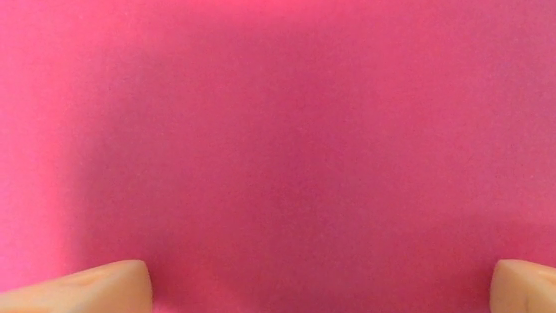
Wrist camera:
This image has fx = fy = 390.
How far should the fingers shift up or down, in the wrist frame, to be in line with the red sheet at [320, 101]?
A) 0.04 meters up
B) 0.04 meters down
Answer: A) 0.04 meters up
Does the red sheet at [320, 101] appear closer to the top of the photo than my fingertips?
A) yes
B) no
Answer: A) yes
